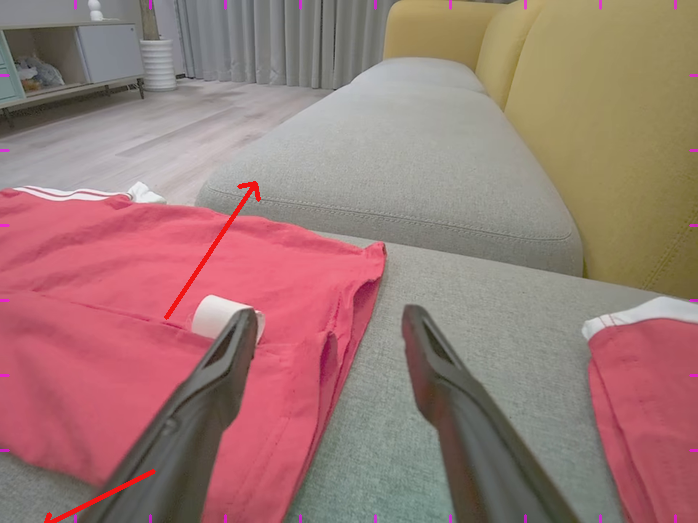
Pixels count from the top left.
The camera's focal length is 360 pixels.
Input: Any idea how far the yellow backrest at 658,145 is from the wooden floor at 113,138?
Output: 2.18 m
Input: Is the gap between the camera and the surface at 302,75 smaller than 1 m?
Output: no
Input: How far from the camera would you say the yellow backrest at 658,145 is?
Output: 0.42 m
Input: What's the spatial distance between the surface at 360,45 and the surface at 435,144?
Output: 3.09 m
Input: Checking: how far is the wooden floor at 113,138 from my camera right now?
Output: 1.83 m
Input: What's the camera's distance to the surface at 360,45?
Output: 3.24 m
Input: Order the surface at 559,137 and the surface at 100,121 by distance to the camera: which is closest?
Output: the surface at 559,137
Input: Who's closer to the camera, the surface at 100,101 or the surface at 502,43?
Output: the surface at 502,43
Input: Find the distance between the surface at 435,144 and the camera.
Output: 0.63 m
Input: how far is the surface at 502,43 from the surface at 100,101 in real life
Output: 2.65 m
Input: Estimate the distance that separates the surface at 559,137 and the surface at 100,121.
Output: 2.40 m
